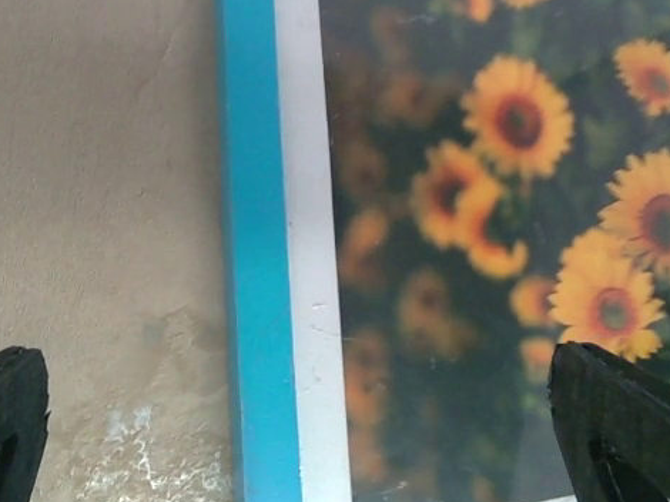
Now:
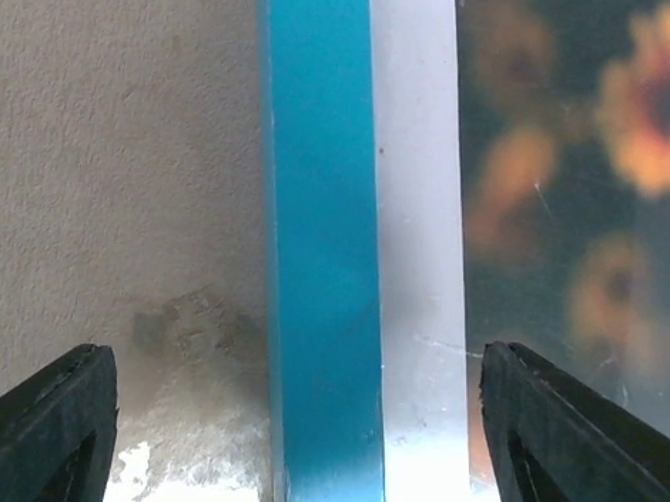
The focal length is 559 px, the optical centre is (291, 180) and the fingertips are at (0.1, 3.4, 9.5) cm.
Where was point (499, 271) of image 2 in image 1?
[358, 291]
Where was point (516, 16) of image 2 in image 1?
[363, 149]
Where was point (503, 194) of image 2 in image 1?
[359, 247]
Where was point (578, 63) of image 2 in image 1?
[398, 175]
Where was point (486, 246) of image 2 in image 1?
[350, 276]
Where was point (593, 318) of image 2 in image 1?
[414, 318]
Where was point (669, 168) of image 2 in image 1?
[452, 232]
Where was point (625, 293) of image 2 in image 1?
[431, 303]
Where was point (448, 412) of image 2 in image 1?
[332, 374]
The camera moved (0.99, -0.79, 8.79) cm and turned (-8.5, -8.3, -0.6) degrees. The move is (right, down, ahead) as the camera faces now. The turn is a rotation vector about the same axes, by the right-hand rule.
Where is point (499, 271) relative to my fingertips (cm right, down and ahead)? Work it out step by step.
Match in image 1: (358, 291)
Lens distortion: small
Corrected for the turn = (358, 291) rotated by (8.5, 8.3, 0.6) degrees = (440, 210)
Disparity in y = 210 - 271 = -61 px
Pixels from centre = 210 - 180 = 30 px
Depth = (focal length · move down - pixels from centre · move ahead) / disparity = (559 · (-0.79) - 30 · 8.79) / (-61) = (-441.61 - 263.7) / (-61) = -705.31 / (-61) = 11.6 cm
Right of the camera = (x - centre x) · depth / focal length = (499 - 291) · 11.6 / 559 = 4.3 cm
Down from the camera = (y - centre y) · depth / focal length = (271 - 180) · 11.6 / 559 = 1.9 cm
Offset = (right, down, depth) - fingertips = (4.3, 1.9, 11.6) - (0.1, 3.4, 9.5) = (4.2, -1.5, 2.1) cm
Would closing now pinch that exact spot? no
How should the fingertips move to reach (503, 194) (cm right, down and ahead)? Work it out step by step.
Match in image 1: (359, 247)
Lens distortion: small
Corrected for the turn = (359, 247) rotated by (8.5, 8.3, 0.6) degrees = (442, 165)
Disparity in x = 442 - 503 = -61 px
Pixels from centre = 442 - 291 = 151 px
Depth = (focal length · move right - pixels from centre · move ahead) / disparity = (559 · 0.99 - 151 · 8.79) / (-61) = (553.41 - 1327.29) / (-61) = -773.88 / (-61) = 12.7 cm
Right of the camera = (x - centre x) · depth / focal length = (503 - 291) · 12.7 / 559 = 4.8 cm
Down from the camera = (y - centre y) · depth / focal length = (194 - 180) · 12.7 / 559 = 0.3 cm
Offset = (right, down, depth) - fingertips = (4.8, 0.3, 12.7) - (0.1, 3.4, 9.5) = (4.7, -3.1, 3.2) cm
Would closing now pinch that exact spot? no
